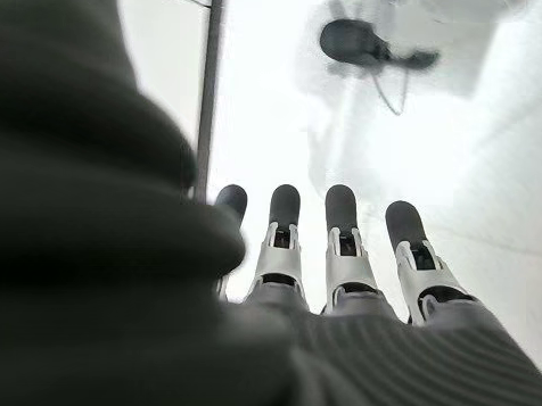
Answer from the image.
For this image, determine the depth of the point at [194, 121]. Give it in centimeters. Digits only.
48.7
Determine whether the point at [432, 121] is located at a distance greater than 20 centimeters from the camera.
yes
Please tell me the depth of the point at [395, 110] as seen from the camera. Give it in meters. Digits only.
0.527
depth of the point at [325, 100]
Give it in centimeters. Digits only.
55.2
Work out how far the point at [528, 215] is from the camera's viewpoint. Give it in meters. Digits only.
0.511
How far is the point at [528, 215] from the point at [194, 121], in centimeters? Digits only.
52.6
